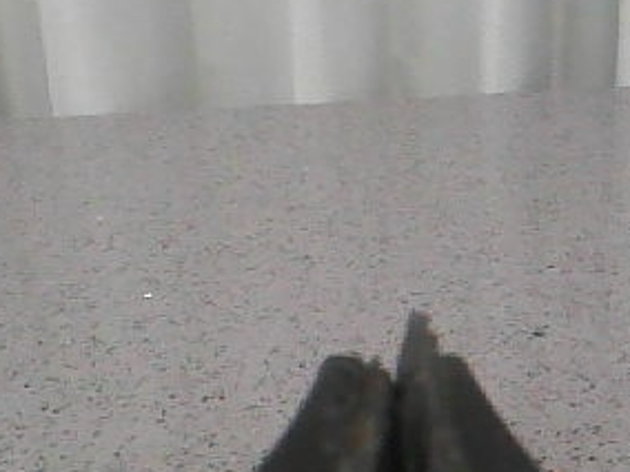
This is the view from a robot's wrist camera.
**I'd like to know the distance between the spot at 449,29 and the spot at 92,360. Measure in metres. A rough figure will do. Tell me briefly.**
Somewhere around 0.41 m.

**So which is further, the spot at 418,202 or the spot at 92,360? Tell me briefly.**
It's the spot at 418,202.

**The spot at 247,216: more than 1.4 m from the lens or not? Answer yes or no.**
No

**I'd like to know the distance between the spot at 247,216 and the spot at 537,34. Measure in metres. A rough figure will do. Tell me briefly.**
roughly 0.30 m

